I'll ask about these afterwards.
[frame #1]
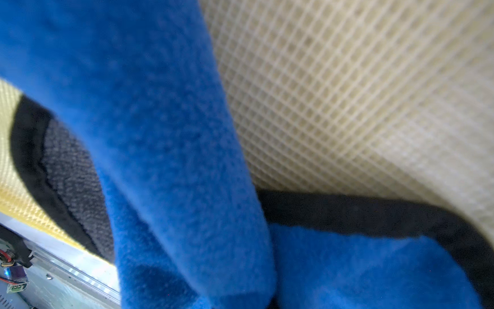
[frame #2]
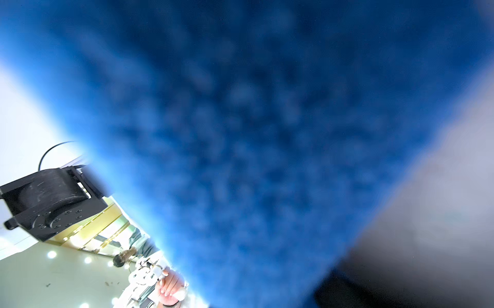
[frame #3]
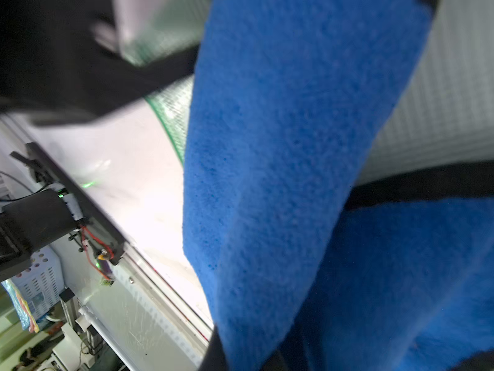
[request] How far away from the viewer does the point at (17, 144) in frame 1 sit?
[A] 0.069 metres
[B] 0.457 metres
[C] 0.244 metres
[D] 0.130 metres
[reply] A
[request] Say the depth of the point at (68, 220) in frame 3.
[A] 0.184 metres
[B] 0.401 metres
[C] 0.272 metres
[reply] C
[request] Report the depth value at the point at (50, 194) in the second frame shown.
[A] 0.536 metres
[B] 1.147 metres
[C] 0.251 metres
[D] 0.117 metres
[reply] C
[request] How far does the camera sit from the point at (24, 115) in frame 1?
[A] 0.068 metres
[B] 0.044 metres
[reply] A
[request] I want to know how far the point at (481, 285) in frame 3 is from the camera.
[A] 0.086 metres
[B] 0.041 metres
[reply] A
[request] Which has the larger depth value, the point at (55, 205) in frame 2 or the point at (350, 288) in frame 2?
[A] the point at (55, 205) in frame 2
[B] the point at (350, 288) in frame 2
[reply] A
